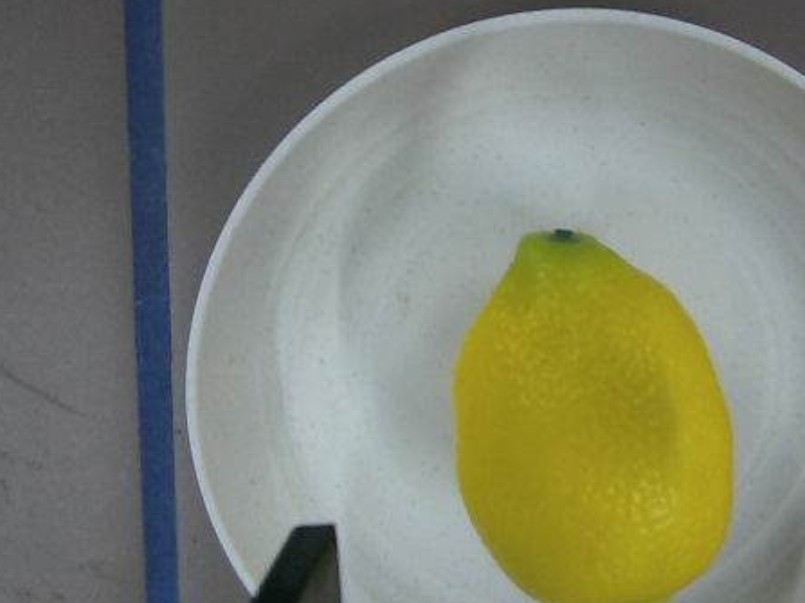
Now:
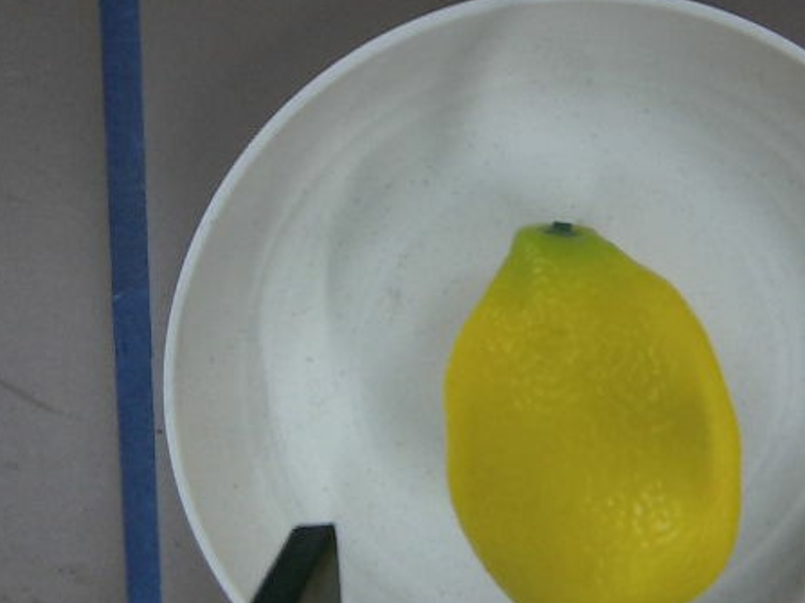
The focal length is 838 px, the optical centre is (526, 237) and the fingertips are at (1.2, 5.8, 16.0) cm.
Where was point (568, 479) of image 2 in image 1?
[571, 470]
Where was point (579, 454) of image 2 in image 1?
[581, 446]
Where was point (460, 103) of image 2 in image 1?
[466, 118]
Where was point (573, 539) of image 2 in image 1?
[576, 525]
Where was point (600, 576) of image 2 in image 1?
[602, 562]
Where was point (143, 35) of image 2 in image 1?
[165, 54]
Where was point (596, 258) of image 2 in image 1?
[597, 263]
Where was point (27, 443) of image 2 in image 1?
[51, 444]
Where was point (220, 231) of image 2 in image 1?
[240, 240]
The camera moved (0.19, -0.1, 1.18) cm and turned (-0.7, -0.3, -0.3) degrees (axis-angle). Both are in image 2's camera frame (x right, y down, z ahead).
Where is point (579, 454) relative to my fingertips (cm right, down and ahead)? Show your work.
In image 1: (581, 446)
Lens distortion: small, but the parallax is too slight for a reliable depth
Depth ≈ 16.2 cm
Right of the camera = (x − centre x) × depth / focal length = (579 − 526) × 16.2 / 838 = 1.0 cm
Down from the camera = (y − centre y) × depth / focal length = (454 − 237) × 16.2 / 838 = 4.2 cm
From the fingertips = (right, down, depth) − fingertips = (1.0, 4.2, 16.2) − (1.2, 5.8, 16.0) = (-0.2, -1.6, 0.2) cm
Between the fingers? maybe
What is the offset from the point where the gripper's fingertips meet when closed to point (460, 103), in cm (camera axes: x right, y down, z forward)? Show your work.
In image 1: (466, 118)
Lens distortion: small
With the camera's turn undone = (466, 118) rotated by (0.7, 0.3, 0.3) degrees = (471, 107)
Shift in x = 471 − 460 = 11 px
Pixels from centre = 471 − 526 = -55 px
Depth = (focal length × move right − pixels from centre × move ahead) / shift = (838 × 0.19 − (-55) × 1.18) / 11 = (159.22 − (-64.9)) / 11 = 224.12 / 11 = 20.4 cm
Right of the camera = (x − centre x) × depth / focal length = (460 − 526) × 20.4 / 838 = -1.6 cm
Down from the camera = (y − centre y) × depth / focal length = (103 − 237) × 20.4 / 838 = -3.3 cm
From the fingertips = (right, down, depth) − fingertips = (-1.6, -3.3, 20.4) − (1.2, 5.8, 16.0) = (-2.8, -9.1, 4.4) cm
Between the fingers? no
